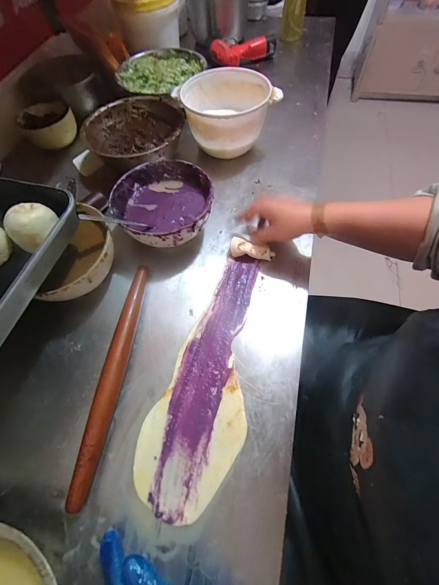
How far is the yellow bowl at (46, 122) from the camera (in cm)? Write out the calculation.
Edge pixels: (16, 124), (77, 124)
Actual size ~ 15.2 cm
Size in the image = 77 - 16 = 61 px
Focal length ~ 260 px
Depth = focal length * actual size / size in the image = 260 * 15.2 / 61 = 64.8 cm
